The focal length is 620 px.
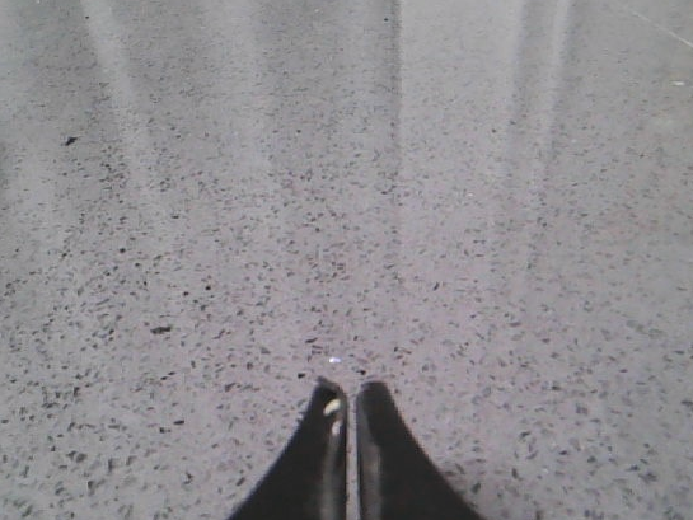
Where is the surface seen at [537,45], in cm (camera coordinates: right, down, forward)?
(12.4, -14.0, 40.7)

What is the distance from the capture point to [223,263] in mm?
227

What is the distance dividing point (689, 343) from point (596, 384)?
35mm

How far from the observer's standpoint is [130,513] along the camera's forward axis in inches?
5.87

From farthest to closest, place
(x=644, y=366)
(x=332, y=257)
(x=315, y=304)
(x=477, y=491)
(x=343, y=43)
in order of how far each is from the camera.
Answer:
(x=343, y=43)
(x=332, y=257)
(x=315, y=304)
(x=644, y=366)
(x=477, y=491)

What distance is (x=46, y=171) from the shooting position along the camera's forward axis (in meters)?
0.290

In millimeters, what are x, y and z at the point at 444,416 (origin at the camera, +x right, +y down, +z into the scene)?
(26, 42, 169)

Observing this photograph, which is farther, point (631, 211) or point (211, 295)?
point (631, 211)

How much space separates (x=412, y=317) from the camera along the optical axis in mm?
200

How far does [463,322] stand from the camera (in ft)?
0.647

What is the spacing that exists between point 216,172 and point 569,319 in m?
0.165

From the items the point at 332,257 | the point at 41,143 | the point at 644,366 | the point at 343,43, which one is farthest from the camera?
the point at 343,43

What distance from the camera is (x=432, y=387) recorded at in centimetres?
17.7

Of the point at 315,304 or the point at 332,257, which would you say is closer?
the point at 315,304

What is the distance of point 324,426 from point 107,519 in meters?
0.084

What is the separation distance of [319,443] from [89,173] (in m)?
0.236

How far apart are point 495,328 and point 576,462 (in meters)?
0.050

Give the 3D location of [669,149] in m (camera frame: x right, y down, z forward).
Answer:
(0.146, -0.050, 0.284)

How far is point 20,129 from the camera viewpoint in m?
0.328

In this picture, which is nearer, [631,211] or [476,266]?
[476,266]

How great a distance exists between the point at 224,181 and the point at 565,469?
18.4cm

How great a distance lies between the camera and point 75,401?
177mm

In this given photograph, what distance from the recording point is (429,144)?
297mm
